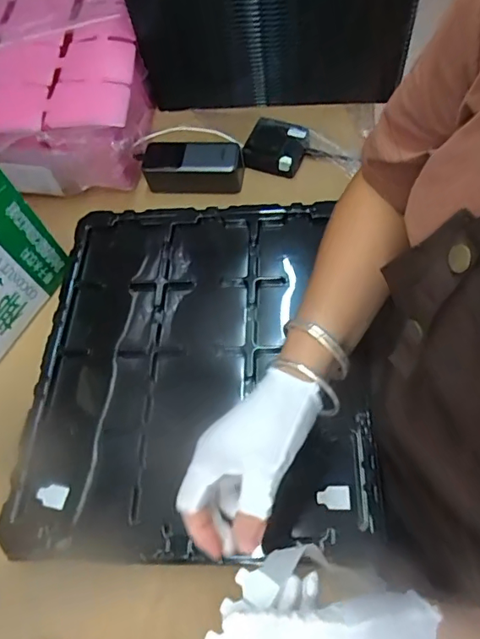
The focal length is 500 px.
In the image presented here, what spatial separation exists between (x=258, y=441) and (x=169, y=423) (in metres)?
0.162

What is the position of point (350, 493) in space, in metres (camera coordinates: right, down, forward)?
(0.100, 0.153, 0.473)

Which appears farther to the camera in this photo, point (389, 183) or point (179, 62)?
point (179, 62)

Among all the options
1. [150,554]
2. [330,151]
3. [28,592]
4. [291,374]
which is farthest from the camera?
[330,151]

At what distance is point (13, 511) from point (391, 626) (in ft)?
1.112

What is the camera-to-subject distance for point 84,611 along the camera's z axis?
0.508m

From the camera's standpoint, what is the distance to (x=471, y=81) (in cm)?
27.6

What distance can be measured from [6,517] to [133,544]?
0.398 ft

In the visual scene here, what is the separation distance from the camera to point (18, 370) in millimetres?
615

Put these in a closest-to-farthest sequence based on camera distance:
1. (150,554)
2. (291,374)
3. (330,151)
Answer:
(291,374), (150,554), (330,151)

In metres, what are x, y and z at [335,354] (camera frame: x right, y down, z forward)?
(0.076, 0.026, 0.401)

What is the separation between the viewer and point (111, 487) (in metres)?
0.495

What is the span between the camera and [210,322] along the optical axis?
0.554 m

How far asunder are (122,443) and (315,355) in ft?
0.741

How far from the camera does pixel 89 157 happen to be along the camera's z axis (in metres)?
0.654

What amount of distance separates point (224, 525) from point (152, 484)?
0.357ft

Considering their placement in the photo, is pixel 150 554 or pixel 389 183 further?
pixel 150 554

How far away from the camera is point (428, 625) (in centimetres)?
33.1

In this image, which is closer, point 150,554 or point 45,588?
point 150,554

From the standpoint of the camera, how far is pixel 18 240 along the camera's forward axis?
563mm

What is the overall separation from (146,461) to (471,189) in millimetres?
376

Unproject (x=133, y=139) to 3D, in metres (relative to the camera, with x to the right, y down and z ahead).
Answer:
(-0.161, -0.275, 0.740)

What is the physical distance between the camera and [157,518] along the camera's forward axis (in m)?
0.478
